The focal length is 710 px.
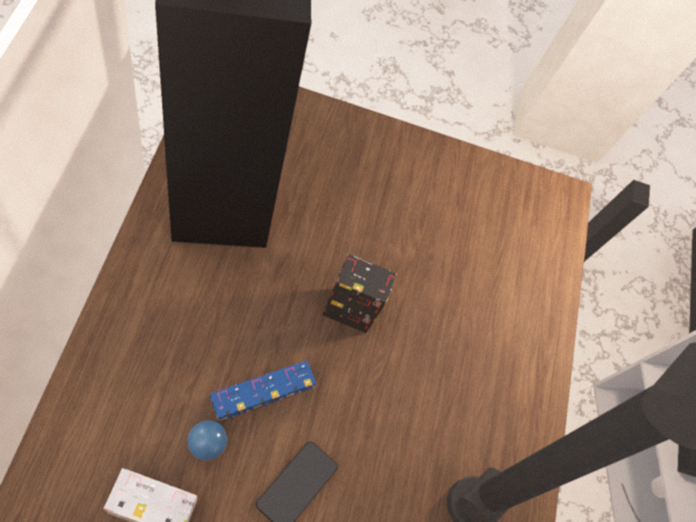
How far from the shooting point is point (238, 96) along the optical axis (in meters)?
0.993

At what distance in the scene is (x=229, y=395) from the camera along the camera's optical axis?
125.9 centimetres

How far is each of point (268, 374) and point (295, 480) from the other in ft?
0.628

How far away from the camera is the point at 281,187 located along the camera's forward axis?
1499 millimetres

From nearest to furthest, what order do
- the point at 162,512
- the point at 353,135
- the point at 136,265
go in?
1. the point at 162,512
2. the point at 136,265
3. the point at 353,135

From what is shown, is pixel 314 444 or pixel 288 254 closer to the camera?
pixel 314 444

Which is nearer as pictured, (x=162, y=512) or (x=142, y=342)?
(x=162, y=512)

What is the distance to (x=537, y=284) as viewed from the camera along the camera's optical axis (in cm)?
151.9

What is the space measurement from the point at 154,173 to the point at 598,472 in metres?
1.669

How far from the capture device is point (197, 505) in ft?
3.960

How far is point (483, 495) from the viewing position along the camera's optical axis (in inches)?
45.87

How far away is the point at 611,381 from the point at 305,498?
1418mm

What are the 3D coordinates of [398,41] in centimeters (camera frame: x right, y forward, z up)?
(20.1, 285.8, 88.3)

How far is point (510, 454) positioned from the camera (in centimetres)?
135.0

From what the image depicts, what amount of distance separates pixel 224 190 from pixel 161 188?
10.92 inches

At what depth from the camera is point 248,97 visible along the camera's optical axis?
99.5 centimetres

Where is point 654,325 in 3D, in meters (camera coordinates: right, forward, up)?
(1.090, 2.527, -0.230)
